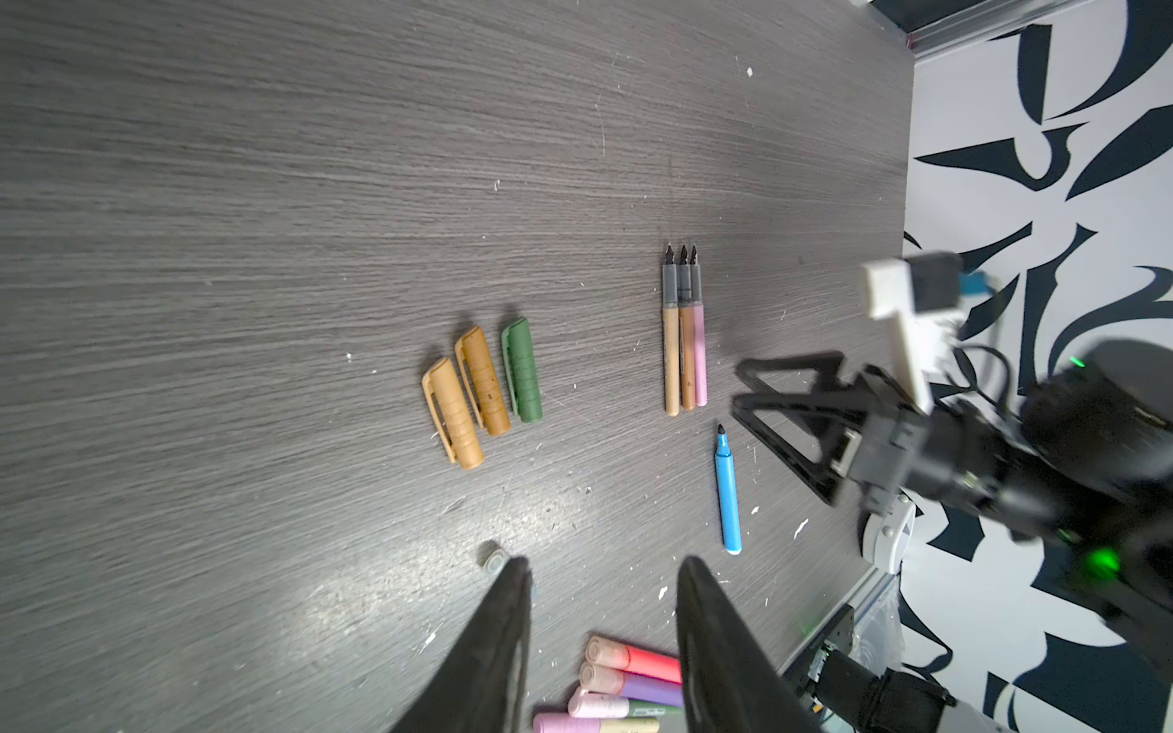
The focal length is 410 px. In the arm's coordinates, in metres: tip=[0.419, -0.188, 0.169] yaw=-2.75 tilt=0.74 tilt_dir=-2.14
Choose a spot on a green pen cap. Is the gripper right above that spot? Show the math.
Green pen cap: at (515, 337)
Going straight down, the gripper lands at: (421, 436)
Error right in the picture: about 0.049 m
Error up in the picture: about 0.048 m
Picture right, in the arm's axes = (cos(yaw), sin(yaw)) = (cos(-2.75), sin(-2.75)) = (-0.924, -0.382)
Picture up, in the arm's axes = (-sin(yaw), cos(yaw)) = (0.382, -0.924)
Move = error right * picture right + error up * picture up = 0.049 * (-0.924, -0.382) + 0.048 * (0.382, -0.924) = (-0.027, -0.063) m
Goal = tip + move = (0.419, -0.188) + (-0.027, -0.063) = (0.392, -0.251) m
Distance to move = sqrt((-0.027)^2 + (-0.063)^2) = 0.069 m
Lined up (within 0.02 m)? 0.069 >= 0.02, so no
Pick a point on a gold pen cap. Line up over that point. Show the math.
Gold pen cap: at (490, 410)
Going straight down, the gripper lands at: (421, 436)
Error right in the picture: about 0.034 m
Error up in the picture: about 0.011 m
Picture right, in the arm's axes = (cos(yaw), sin(yaw)) = (cos(-2.75), sin(-2.75)) = (-0.924, -0.382)
Picture up, in the arm's axes = (-sin(yaw), cos(yaw)) = (0.382, -0.924)
Move = error right * picture right + error up * picture up = 0.034 * (-0.924, -0.382) + 0.011 * (0.382, -0.924) = (-0.027, -0.023) m
Goal = tip + move = (0.419, -0.188) + (-0.027, -0.023) = (0.392, -0.211) m
Distance to move = sqrt((-0.027)^2 + (-0.023)^2) = 0.035 m
Already lined up (within 0.02 m)? 0.035 >= 0.02, so no
